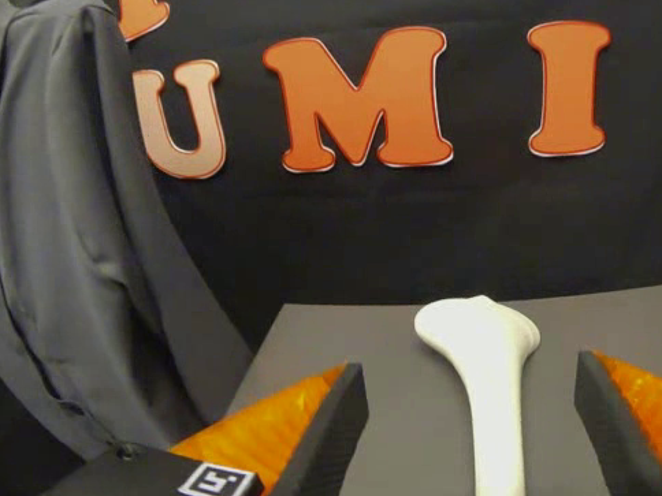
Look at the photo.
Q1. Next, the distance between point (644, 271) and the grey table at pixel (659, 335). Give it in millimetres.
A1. That's roughly 702 mm.

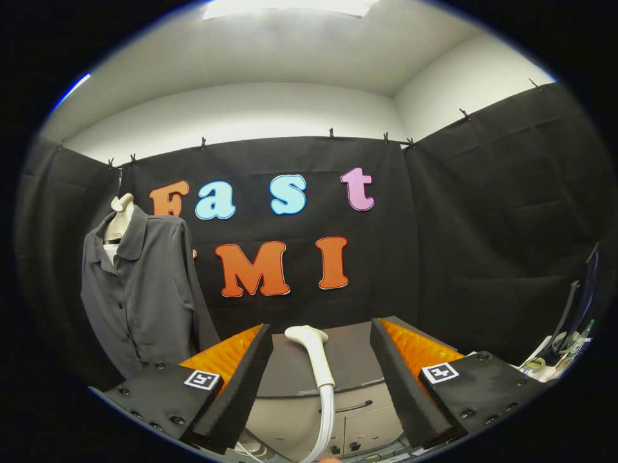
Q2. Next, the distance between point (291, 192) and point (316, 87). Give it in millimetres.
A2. That's roughly 1346 mm.

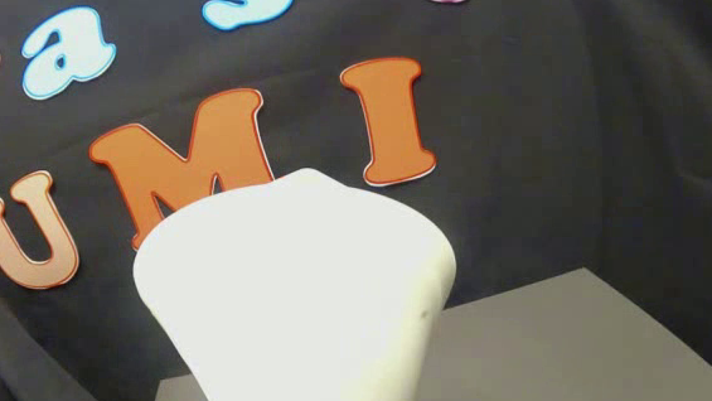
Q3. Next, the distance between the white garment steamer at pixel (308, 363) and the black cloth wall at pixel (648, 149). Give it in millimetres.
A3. That's roughly 1141 mm.

